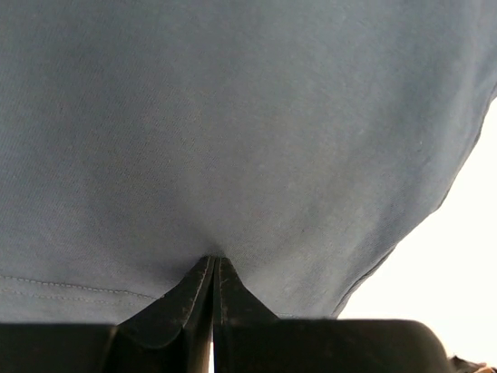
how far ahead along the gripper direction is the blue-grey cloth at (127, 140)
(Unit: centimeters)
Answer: 0.6 centimeters.
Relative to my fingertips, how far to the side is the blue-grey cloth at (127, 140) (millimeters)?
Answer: Left: 25 millimeters.
